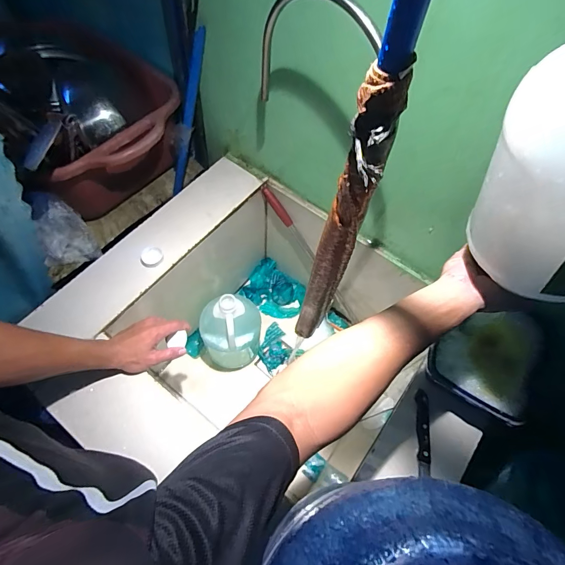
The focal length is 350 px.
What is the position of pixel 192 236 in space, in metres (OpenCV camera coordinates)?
(-0.191, -0.098, 0.742)

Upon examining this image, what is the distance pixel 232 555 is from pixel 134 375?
1.446 ft

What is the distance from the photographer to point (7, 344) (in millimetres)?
418

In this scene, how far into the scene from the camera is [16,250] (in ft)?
1.99

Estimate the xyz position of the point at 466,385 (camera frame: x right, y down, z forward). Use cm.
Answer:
(28.3, 15.9, 53.6)

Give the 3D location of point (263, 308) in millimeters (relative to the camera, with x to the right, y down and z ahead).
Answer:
(-60, 80, 1069)

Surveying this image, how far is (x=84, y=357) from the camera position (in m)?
0.52

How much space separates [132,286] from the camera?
677 millimetres

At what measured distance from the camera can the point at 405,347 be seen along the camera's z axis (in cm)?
37.2

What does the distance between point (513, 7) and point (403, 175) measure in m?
0.23

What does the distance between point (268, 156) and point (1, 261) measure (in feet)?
1.86

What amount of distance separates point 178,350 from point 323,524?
1.486 feet

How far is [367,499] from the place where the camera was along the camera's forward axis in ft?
0.77

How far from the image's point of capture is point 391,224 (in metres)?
0.68

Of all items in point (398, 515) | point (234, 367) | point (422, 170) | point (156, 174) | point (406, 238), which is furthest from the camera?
point (234, 367)

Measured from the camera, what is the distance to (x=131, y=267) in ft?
2.27

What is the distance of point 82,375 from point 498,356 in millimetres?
693

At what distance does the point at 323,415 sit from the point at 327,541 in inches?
5.01

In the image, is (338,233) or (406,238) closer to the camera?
(338,233)

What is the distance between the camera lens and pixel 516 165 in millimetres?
259

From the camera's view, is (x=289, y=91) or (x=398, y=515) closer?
(x=398, y=515)

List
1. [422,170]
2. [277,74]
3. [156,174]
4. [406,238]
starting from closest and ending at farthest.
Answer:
[422,170]
[277,74]
[406,238]
[156,174]

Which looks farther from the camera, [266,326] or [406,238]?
[266,326]
